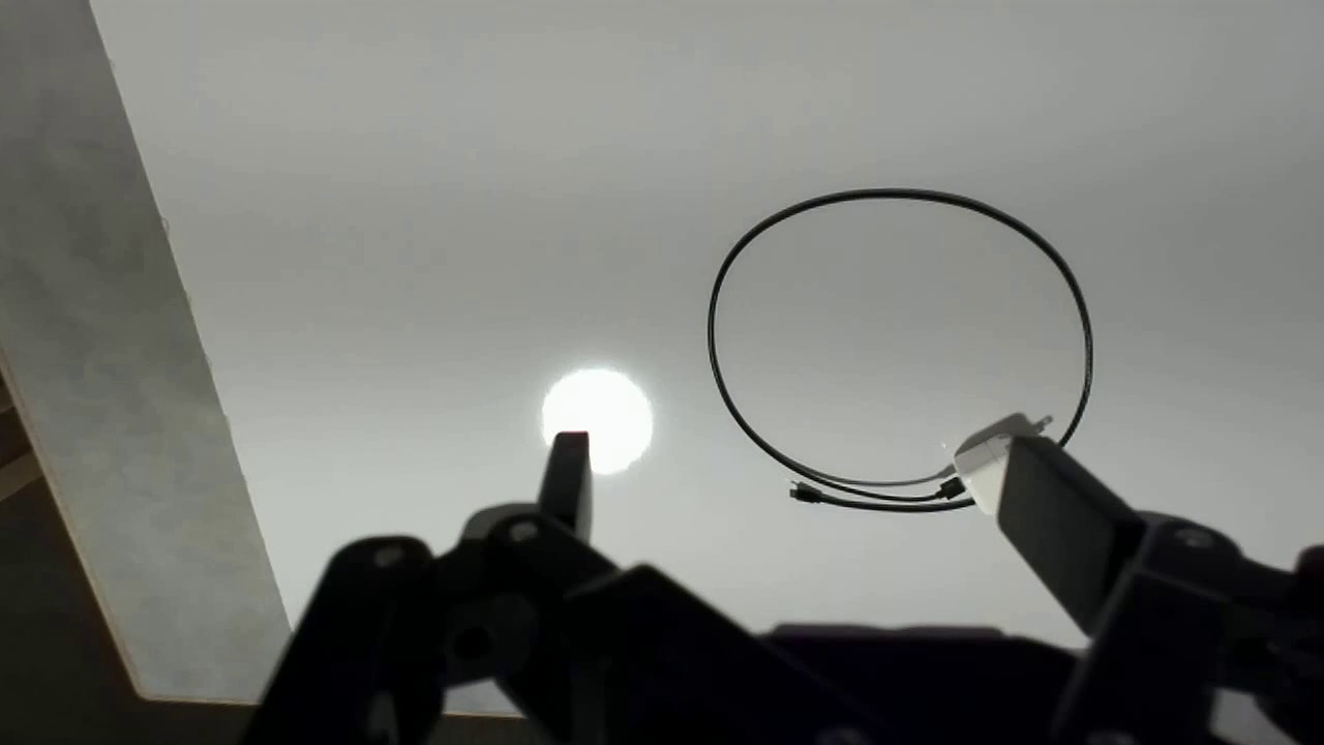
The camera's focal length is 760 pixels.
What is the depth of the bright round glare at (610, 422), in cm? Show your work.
True span ≈ 8.8 cm
Edges: (550, 387), (650, 446)
Span in pixels = √((650 - 550)² + (446 - 387)²) = 116 px
Depth = focal length · true span / span in pixels = 760 · 8.8 / 116 = 57.7 cm
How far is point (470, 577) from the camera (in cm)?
11.2
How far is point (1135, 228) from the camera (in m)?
0.49
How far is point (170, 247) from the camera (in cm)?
52.4
